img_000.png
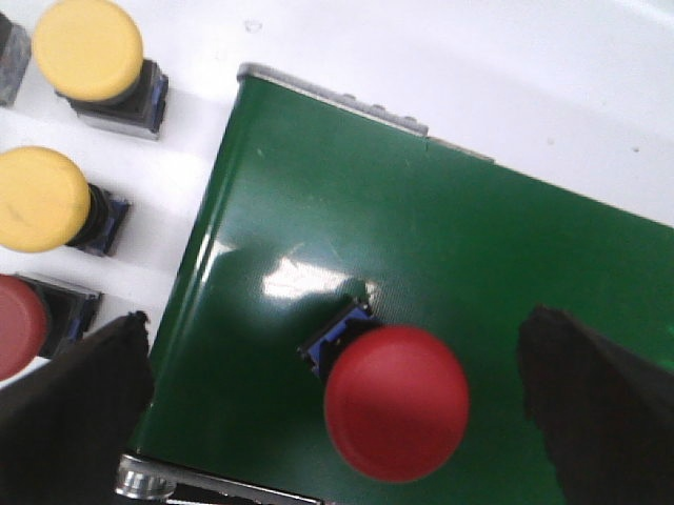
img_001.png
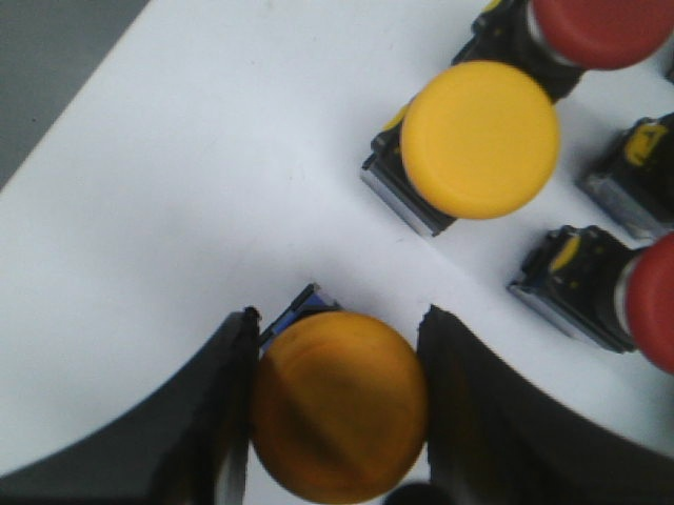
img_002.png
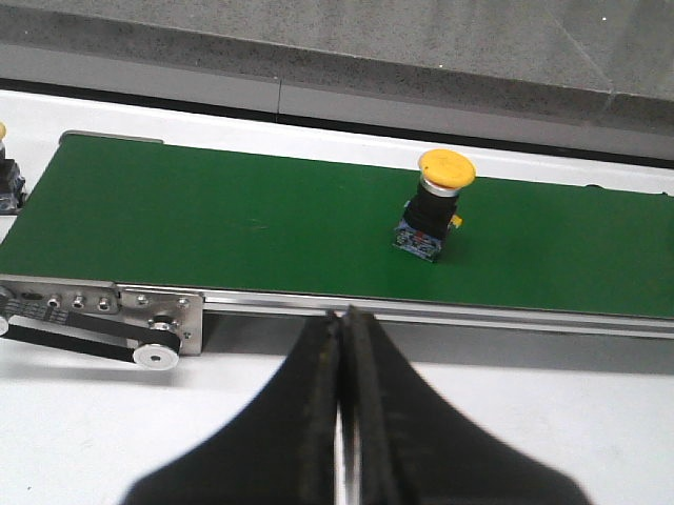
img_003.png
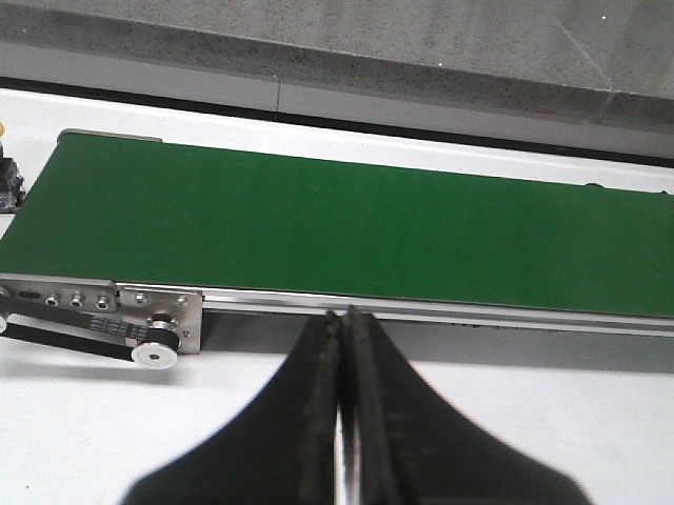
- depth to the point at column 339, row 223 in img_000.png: 20.8 cm
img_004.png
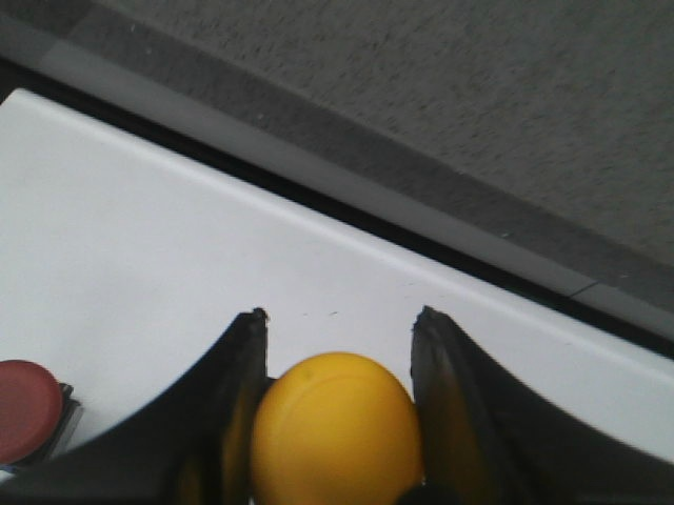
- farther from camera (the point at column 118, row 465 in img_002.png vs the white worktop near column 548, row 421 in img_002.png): the white worktop near column 548, row 421 in img_002.png
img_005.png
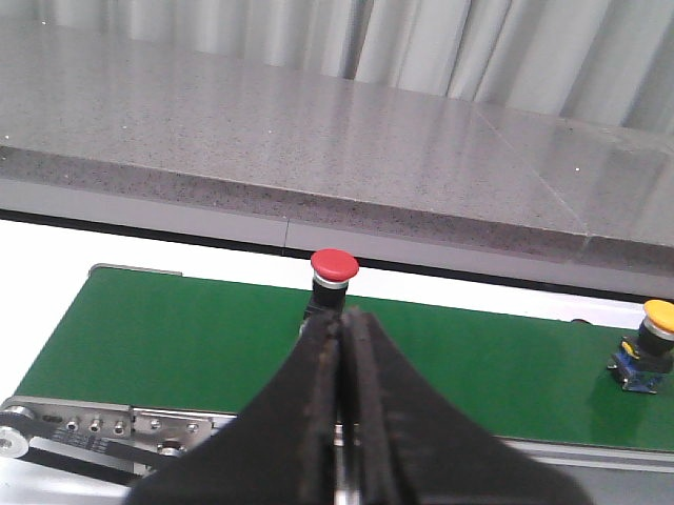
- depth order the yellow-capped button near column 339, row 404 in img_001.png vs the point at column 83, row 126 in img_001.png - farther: the point at column 83, row 126 in img_001.png
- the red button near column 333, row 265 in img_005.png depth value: 37.7 cm
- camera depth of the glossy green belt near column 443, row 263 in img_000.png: 21.4 cm
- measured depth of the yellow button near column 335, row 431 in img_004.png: 9.7 cm
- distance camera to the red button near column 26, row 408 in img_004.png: 19.8 cm
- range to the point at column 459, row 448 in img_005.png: 6.5 cm
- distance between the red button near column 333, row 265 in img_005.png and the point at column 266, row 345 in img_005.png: 9.2 cm
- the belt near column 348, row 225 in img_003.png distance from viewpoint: 39.1 cm
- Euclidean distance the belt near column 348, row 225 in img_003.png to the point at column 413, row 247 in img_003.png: 5.2 cm
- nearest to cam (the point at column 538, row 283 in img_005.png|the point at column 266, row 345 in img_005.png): the point at column 266, row 345 in img_005.png
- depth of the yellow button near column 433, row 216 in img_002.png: 35.2 cm
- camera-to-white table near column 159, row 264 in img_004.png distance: 31.5 cm
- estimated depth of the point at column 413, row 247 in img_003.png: 38.5 cm
